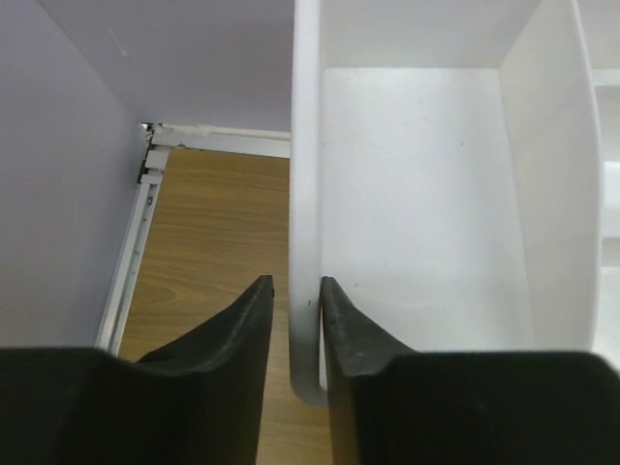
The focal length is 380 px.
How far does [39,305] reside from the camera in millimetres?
319

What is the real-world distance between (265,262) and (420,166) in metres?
0.22

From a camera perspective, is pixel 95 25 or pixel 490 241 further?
pixel 95 25

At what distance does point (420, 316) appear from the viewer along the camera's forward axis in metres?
0.17

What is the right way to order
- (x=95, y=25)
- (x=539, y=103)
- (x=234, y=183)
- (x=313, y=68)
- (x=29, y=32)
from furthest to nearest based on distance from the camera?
(x=234, y=183)
(x=95, y=25)
(x=29, y=32)
(x=539, y=103)
(x=313, y=68)

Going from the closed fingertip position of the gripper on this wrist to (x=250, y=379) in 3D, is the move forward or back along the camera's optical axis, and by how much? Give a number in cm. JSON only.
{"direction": "back", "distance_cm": 5.2}

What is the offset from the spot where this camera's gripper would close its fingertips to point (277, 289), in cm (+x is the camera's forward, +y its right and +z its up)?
(21.8, -2.7, -3.1)

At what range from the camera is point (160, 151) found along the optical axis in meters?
0.43

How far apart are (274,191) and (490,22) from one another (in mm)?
260

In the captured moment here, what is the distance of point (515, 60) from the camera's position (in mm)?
178

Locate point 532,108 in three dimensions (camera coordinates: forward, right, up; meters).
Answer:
(0.170, 0.099, 0.058)

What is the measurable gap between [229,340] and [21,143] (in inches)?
11.82

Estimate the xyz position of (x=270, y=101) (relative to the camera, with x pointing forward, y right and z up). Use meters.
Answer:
(0.373, -0.041, 0.134)

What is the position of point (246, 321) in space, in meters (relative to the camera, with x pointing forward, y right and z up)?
(0.098, -0.017, -0.022)

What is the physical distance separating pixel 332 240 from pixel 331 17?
10.1 cm

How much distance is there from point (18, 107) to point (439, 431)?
0.36m

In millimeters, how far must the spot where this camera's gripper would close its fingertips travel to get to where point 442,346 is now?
70

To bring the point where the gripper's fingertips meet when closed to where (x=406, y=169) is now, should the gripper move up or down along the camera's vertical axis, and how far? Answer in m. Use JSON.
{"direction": "up", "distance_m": 0.051}

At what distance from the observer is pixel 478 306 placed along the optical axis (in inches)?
6.62

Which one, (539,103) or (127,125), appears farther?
(127,125)

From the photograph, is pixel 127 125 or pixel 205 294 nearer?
pixel 205 294

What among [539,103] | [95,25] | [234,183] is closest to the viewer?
[539,103]

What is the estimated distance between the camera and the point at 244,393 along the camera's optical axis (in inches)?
3.53

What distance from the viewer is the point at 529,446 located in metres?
0.03

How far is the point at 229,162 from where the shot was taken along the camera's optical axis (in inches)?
15.97

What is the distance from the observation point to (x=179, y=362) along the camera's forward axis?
0.07m

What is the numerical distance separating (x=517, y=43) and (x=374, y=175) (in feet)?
0.30
